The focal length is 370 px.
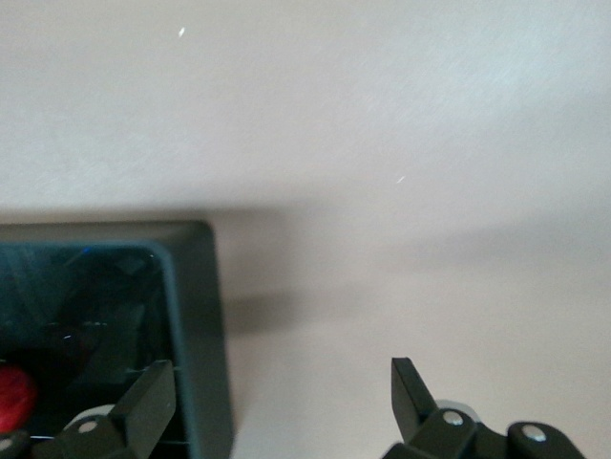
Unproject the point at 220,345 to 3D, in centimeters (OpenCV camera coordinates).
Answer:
(-7.3, 9.5, 30.5)

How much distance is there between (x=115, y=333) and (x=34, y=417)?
0.410 feet

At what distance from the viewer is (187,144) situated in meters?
0.29

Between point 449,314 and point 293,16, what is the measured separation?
25.8cm

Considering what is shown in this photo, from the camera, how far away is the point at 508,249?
0.29 meters

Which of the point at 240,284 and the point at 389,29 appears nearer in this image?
the point at 389,29

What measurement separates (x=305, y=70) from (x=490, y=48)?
0.427 ft

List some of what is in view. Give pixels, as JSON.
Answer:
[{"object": "box", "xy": [196, 325]}]

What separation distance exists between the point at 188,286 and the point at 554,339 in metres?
0.29

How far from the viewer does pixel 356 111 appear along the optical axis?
27.4 centimetres

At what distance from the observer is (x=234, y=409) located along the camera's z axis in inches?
13.49

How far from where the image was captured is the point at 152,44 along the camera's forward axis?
0.908 feet

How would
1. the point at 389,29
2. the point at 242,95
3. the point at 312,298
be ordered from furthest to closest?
the point at 312,298 > the point at 242,95 > the point at 389,29

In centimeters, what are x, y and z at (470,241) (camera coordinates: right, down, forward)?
(12.7, 0.8, 28.8)

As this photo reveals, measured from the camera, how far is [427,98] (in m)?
0.27

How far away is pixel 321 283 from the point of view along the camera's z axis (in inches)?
12.10

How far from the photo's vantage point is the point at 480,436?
9.9 centimetres

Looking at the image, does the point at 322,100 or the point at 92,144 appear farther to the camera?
the point at 92,144
